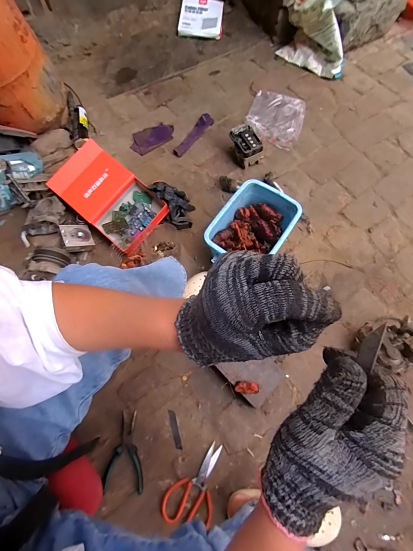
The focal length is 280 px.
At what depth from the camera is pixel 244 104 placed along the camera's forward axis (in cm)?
113.7

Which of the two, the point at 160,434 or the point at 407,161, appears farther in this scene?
the point at 407,161

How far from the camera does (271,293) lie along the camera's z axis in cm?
17.8

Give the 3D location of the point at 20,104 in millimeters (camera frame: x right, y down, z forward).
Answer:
(-626, -575, 949)

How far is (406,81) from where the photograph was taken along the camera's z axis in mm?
1151

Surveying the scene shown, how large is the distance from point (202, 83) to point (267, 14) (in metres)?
0.40

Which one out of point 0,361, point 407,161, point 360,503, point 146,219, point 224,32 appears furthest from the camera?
point 224,32

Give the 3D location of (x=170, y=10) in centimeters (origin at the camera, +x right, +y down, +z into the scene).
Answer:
(-15.9, -117.0, 124.5)

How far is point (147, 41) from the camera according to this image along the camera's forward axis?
4.061 feet

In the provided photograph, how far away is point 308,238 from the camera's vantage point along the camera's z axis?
94.3 centimetres

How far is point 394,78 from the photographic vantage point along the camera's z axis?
1160 mm

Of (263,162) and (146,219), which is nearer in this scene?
(146,219)

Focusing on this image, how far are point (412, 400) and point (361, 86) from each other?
1.18 metres

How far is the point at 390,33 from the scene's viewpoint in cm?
124.9

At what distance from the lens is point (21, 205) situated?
92.0 centimetres

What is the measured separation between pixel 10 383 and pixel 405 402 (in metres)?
0.84

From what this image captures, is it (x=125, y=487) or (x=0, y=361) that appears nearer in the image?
(x=0, y=361)

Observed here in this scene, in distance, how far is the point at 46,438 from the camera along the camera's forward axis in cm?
43.8

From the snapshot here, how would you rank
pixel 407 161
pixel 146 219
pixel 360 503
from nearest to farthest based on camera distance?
pixel 360 503 < pixel 146 219 < pixel 407 161

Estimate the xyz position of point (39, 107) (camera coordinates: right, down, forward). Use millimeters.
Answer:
(-581, -587, 984)

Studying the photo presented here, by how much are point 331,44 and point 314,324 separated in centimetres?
134.5

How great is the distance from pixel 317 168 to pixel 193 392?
34.19 inches

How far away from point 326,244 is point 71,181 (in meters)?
0.86
